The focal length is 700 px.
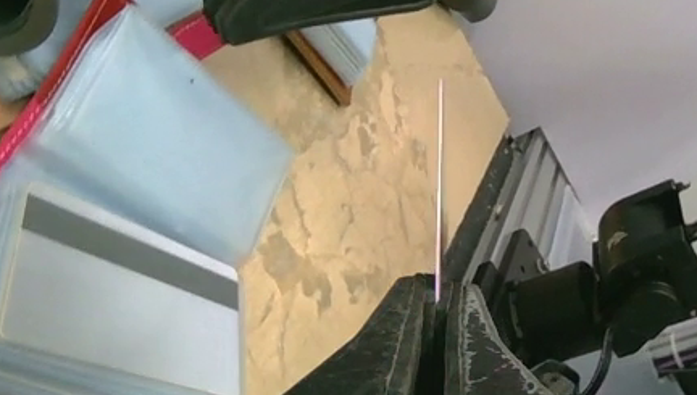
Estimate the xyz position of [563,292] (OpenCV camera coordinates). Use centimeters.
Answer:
(14.6, 6.5, 45.5)

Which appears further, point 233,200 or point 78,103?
point 233,200

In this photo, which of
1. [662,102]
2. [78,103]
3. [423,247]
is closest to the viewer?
[78,103]

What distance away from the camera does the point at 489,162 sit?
1.966 ft

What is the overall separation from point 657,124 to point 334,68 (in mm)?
411

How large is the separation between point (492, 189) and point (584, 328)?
0.169 meters

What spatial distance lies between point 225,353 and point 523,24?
1.728ft

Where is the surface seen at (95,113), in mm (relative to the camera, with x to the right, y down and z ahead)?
(-82, -28, 249)

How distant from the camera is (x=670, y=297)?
15.50 inches

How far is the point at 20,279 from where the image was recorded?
215 millimetres

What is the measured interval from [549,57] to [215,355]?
0.535m

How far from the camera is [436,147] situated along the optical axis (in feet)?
1.716

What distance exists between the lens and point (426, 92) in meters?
0.545

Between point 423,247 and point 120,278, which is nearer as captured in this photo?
point 120,278

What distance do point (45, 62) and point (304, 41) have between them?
184mm

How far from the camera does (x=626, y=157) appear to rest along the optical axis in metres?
0.704

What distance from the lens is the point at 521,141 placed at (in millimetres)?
722

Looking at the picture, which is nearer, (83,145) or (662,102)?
(83,145)

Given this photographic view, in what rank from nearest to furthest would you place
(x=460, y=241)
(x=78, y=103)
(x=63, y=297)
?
(x=63, y=297) < (x=78, y=103) < (x=460, y=241)

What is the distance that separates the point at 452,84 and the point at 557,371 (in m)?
0.258

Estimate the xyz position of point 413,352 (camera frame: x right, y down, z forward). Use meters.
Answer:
(0.010, 0.022, 0.100)

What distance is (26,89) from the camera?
245mm

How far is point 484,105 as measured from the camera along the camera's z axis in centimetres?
64.2
